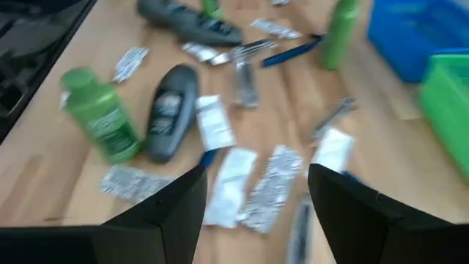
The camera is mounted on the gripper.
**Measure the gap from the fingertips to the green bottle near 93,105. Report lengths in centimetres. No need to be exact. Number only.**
14

